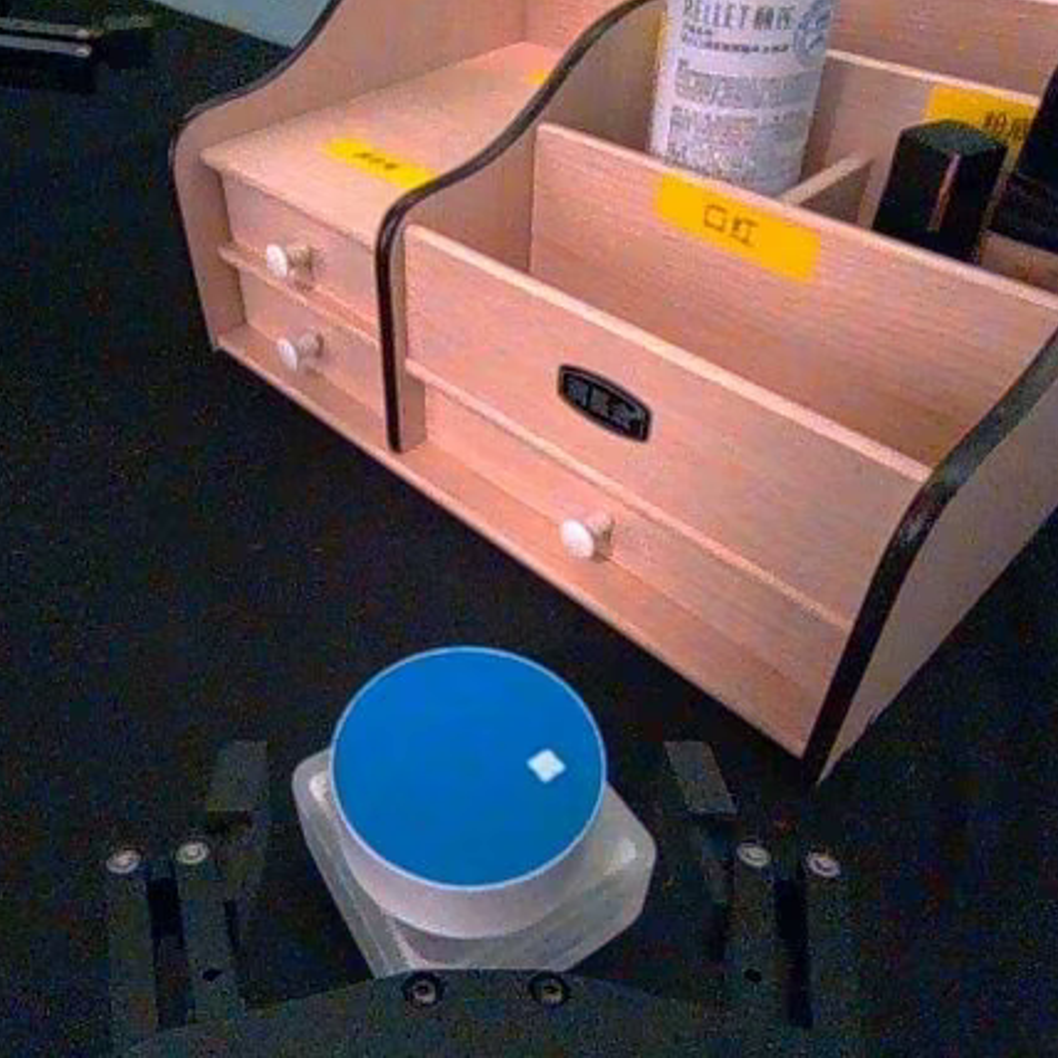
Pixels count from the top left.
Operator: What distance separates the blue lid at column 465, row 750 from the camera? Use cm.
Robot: approximately 19 cm
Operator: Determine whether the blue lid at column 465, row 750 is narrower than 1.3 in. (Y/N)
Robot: N
